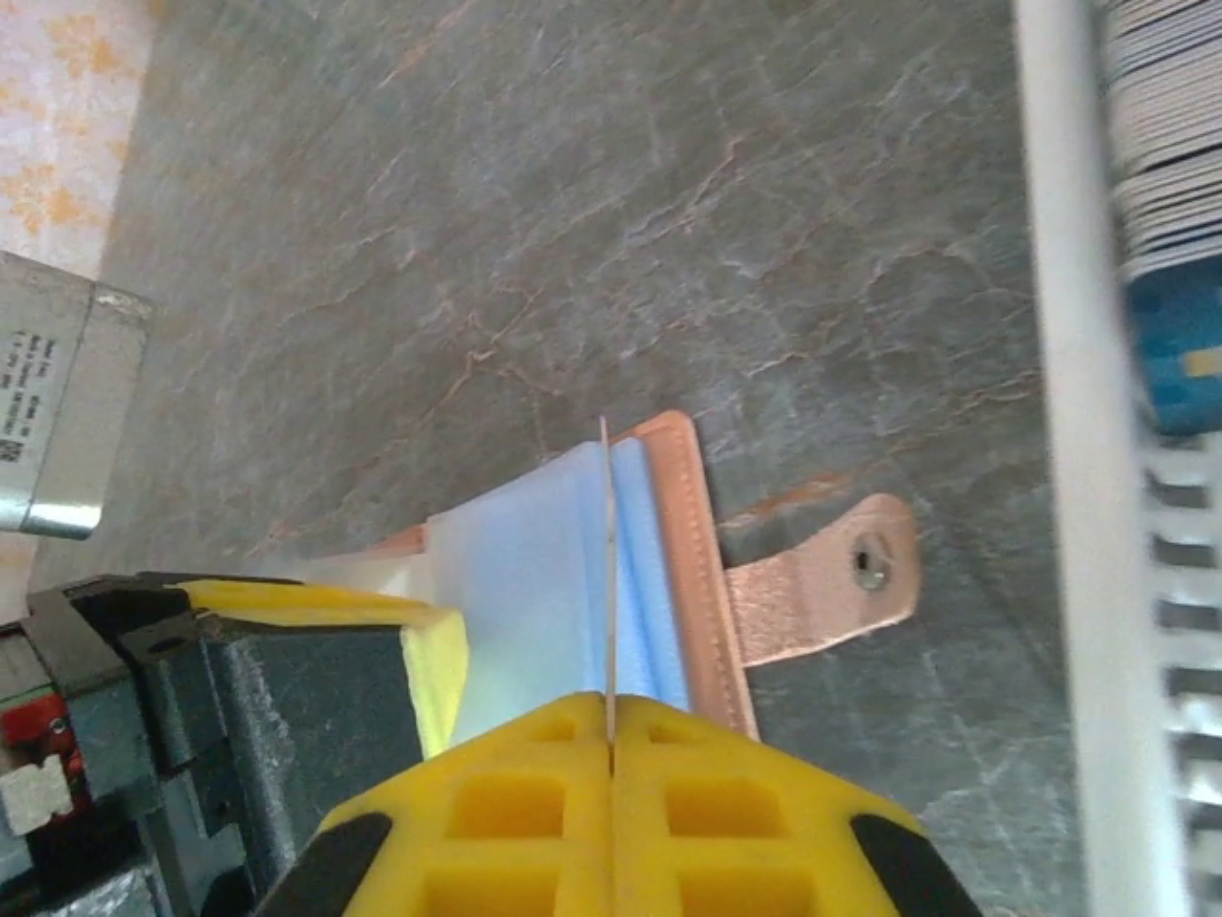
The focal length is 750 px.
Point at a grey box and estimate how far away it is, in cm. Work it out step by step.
Position in the image: (58, 383)
Edge pixels: (76, 276), (76, 537)
Size in pixels = 537 − 276 = 261 px
True size ≈ 4.3 cm
Distance from the camera = focal length × true size / size in pixels = 750 × 4.3 / 261 = 12.4 cm
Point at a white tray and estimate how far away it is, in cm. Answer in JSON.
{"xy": [1060, 383], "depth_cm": 9.8}
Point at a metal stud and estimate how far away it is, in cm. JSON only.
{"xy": [871, 564], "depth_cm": 15.1}
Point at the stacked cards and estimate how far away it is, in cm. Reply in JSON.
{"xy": [1165, 134], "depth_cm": 8.3}
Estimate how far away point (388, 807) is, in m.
0.065
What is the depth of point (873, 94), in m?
0.173
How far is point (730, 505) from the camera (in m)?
0.175
